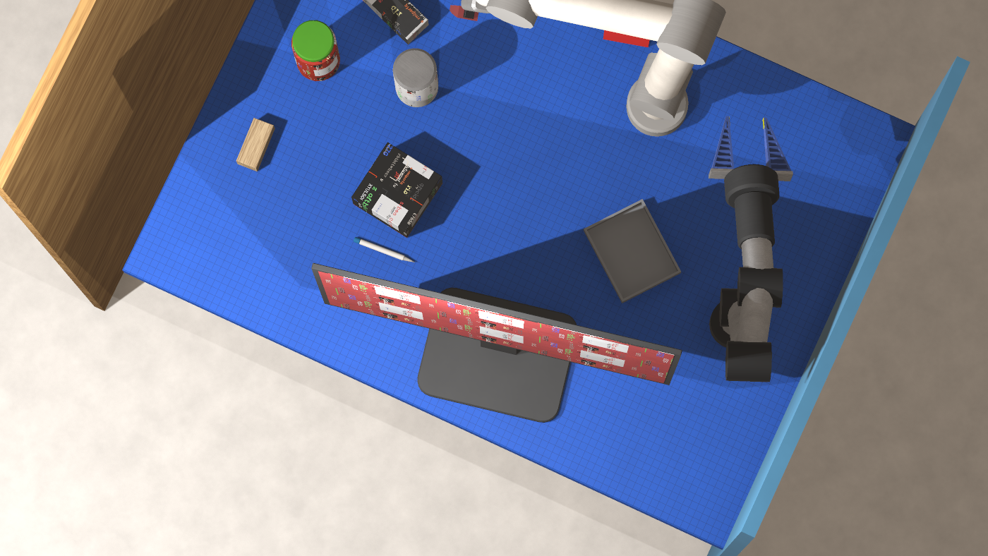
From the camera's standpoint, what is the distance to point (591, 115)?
4.888 metres

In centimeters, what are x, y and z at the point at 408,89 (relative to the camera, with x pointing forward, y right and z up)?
(477.4, -12.8, 28.2)

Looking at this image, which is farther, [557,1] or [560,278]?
[560,278]

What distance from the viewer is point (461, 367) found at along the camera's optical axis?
4.816 metres

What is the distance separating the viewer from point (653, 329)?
4834 millimetres

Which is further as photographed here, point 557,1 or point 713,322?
point 713,322

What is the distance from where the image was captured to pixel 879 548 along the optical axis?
548.6 cm

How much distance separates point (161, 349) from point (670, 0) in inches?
42.83

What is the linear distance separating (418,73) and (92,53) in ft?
1.635

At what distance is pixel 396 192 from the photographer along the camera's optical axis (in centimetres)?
480.9

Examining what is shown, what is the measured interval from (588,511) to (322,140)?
0.968 meters

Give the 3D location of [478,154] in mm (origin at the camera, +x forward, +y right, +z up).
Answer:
(4879, -23, 189)

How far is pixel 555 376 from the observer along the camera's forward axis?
4814 mm

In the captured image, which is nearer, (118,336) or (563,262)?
(563,262)

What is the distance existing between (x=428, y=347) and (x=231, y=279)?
32.0 centimetres

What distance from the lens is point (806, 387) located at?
440.0 cm

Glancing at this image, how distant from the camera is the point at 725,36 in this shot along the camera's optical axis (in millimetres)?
5632
